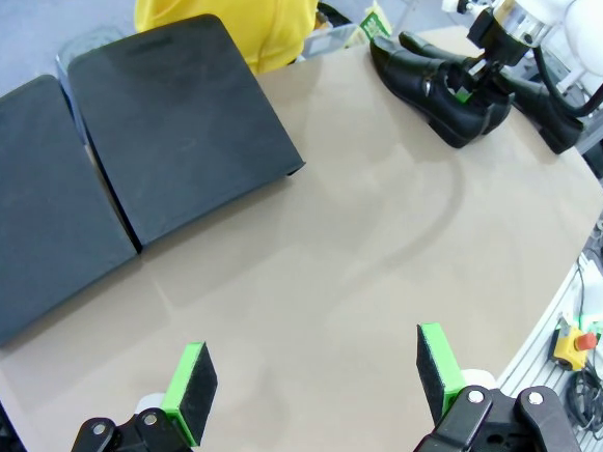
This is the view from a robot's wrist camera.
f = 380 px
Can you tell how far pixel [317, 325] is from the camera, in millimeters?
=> around 439 millimeters
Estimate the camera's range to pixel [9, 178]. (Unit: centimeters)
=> around 31.4 centimeters
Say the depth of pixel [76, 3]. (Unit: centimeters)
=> around 175.2 centimeters
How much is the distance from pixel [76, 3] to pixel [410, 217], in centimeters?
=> around 240.9 centimeters
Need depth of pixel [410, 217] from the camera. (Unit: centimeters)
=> around 53.8 centimeters
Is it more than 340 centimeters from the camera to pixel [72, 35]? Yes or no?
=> no
